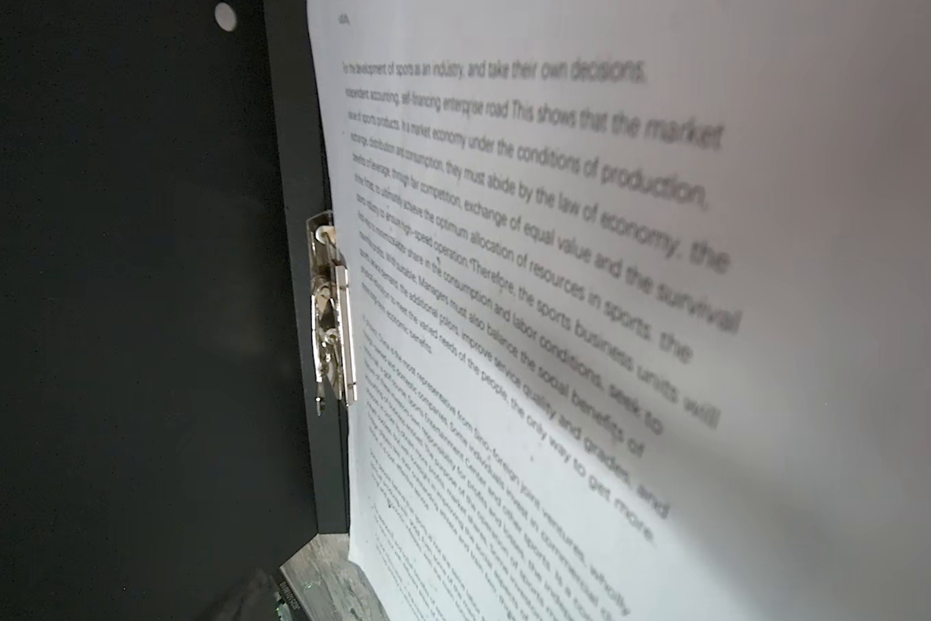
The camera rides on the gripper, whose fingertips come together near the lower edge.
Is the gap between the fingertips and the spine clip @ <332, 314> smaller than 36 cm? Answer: Yes
